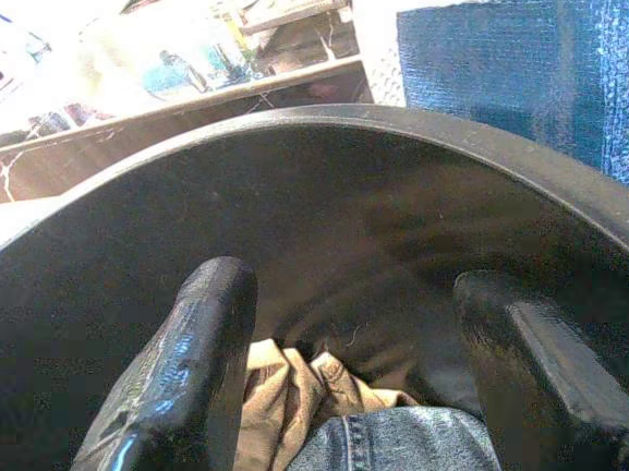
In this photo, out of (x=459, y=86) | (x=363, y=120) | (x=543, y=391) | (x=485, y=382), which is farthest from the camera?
(x=459, y=86)

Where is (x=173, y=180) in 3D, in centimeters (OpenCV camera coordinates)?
(-6.0, -2.4, 18.9)

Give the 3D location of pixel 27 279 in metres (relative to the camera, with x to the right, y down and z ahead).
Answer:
(-0.135, 0.021, 0.209)

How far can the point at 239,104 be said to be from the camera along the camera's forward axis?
0.45 metres

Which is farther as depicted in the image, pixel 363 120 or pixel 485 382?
pixel 363 120

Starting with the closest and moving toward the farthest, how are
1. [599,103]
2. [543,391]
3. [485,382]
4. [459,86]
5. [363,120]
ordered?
[543,391] → [485,382] → [363,120] → [599,103] → [459,86]

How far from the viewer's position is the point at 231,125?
0.17 m

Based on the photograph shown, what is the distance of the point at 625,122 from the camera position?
0.599ft

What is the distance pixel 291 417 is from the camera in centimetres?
27.5

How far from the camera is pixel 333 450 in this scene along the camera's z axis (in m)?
0.27

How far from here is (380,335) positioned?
0.25 m

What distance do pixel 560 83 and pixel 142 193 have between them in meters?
0.19

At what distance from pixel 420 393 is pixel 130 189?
8.14 inches

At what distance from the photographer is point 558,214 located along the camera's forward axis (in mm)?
87

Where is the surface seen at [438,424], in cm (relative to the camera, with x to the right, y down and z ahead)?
(7.7, 11.7, 27.4)

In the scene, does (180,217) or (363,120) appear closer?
(363,120)

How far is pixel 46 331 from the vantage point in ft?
0.74

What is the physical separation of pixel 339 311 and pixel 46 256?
0.484 feet

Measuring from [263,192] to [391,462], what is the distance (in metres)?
0.18

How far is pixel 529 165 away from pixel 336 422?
0.23 m

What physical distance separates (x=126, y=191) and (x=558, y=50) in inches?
7.52

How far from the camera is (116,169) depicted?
19.4 centimetres

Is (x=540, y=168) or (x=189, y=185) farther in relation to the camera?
(x=189, y=185)
